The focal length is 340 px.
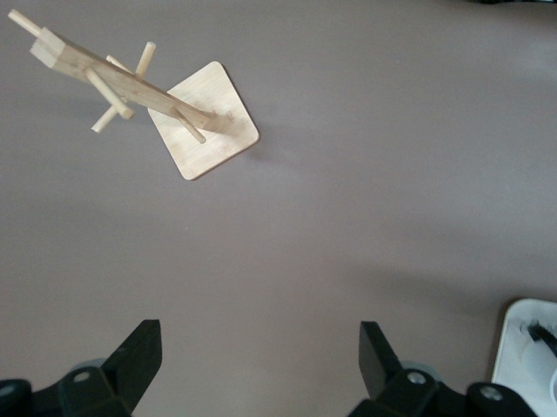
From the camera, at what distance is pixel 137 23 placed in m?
0.620

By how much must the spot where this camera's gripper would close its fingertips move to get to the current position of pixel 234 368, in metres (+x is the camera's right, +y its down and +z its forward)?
(-0.079, 0.239, 0.480)

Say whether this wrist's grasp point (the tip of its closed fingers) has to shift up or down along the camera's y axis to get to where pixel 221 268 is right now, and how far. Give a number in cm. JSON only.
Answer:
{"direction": "down", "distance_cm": 4.4}

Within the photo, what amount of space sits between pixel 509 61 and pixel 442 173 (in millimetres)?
198

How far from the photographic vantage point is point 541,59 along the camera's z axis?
518 mm

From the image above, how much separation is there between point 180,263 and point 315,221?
270mm

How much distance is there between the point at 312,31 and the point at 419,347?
57.5 cm

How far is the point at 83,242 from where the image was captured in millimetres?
675

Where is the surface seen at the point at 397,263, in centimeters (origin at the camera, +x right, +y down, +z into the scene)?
(20.0, 8.9, 58.1)

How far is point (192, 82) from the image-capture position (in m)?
0.606

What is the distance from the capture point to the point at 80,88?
65.0 centimetres

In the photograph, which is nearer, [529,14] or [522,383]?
[529,14]

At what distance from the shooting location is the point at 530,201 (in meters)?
0.538

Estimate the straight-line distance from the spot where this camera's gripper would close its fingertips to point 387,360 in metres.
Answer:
0.068

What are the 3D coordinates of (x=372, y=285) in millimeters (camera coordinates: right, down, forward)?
(159, 128, 590)

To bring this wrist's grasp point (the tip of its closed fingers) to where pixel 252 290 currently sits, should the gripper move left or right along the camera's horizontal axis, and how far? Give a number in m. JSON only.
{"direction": "left", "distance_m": 0.042}

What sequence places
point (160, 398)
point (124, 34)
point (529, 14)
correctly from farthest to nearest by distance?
point (160, 398)
point (124, 34)
point (529, 14)

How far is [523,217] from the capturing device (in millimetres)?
542

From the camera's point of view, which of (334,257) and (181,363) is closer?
(334,257)

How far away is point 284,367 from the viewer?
62.8cm

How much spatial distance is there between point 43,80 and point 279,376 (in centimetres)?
73.8

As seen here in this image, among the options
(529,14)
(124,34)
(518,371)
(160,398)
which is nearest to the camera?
(529,14)

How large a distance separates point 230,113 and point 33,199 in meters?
0.452

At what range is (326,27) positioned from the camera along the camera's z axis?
56.6 centimetres

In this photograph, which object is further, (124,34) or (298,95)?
(124,34)

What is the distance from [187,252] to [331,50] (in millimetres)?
443

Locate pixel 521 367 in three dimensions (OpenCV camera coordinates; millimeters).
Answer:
(401, 259, 558)
